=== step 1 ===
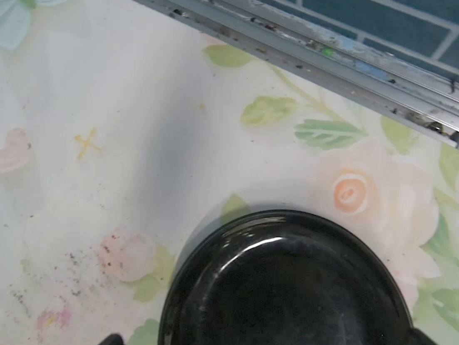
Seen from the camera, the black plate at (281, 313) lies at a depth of 6.9 inches.
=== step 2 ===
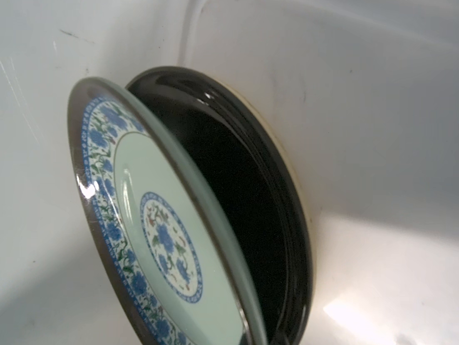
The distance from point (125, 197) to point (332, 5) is 5.1 inches.
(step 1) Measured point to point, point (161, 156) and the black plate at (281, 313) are 5.4 inches apart.
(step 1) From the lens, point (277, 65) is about 9.0 inches away.
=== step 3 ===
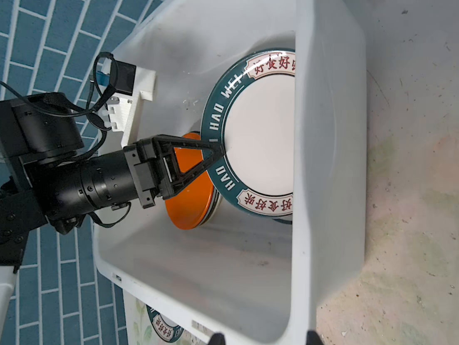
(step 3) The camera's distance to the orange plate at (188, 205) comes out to 18.8 inches.
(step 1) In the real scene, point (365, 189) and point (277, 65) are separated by 4.5 inches, point to point.
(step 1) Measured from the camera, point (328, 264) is 6.7 inches away.
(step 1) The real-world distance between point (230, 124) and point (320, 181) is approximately 3.1 inches.
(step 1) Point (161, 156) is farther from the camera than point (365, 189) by 1.5 inches.
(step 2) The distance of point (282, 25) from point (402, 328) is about 4.5 inches.
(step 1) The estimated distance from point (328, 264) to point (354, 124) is 3.8 inches.
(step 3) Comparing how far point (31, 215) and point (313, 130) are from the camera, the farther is point (31, 215).
